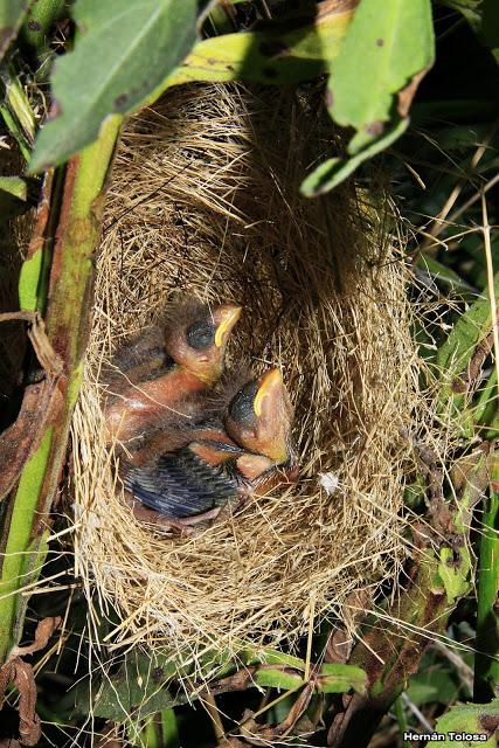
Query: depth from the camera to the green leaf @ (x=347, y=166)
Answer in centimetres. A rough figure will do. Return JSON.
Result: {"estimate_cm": 30}
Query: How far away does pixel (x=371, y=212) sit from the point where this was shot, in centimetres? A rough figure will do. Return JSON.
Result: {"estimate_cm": 40}
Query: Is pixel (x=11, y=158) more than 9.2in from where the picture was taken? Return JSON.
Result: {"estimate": true}
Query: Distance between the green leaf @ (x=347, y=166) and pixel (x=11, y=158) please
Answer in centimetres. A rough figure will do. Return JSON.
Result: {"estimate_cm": 15}
